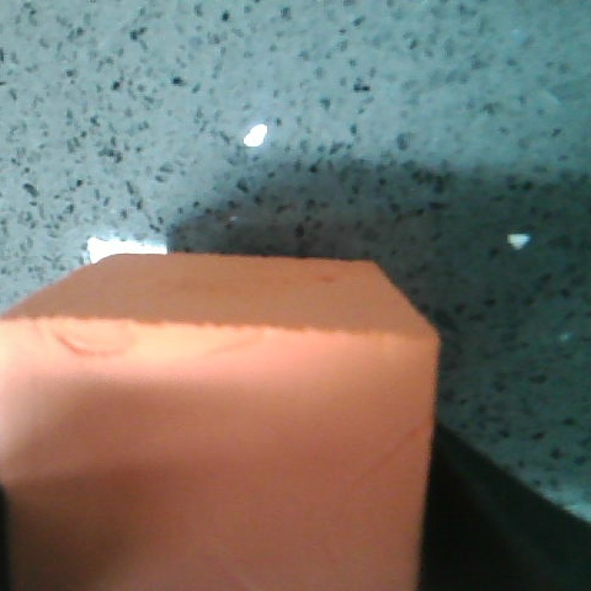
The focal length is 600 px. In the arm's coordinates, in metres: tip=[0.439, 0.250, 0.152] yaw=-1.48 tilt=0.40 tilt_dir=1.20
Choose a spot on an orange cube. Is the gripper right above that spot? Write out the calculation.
Orange cube: at (214, 420)
Where the gripper would land: (235, 447)
Error right in the picture ≈ 0.011 m, after correcting for the viewing angle (in raw pixels, the point is left of the landing spot)
Error up in the picture ≈ 0.022 m
Picture right, in the arm's axes = (cos(yaw), sin(yaw)) = (cos(-1.48), sin(-1.48)) = (0.091, -0.996)
Picture up, in the arm's axes = (-sin(yaw), cos(yaw)) = (0.996, 0.091)
Move = error right · picture right + error up · picture up = 0.011 · (0.091, -0.996) + 0.022 · (0.996, 0.091) = (0.023, -0.009) m
Goal = tip + move = (0.439, 0.250) + (0.023, -0.009) = (0.462, 0.241) m
Length of the move = √(0.023² + (-0.009)²) = 0.025 m
Lined up (within 0.02 m)? 0.025 ≥ 0.02, so no
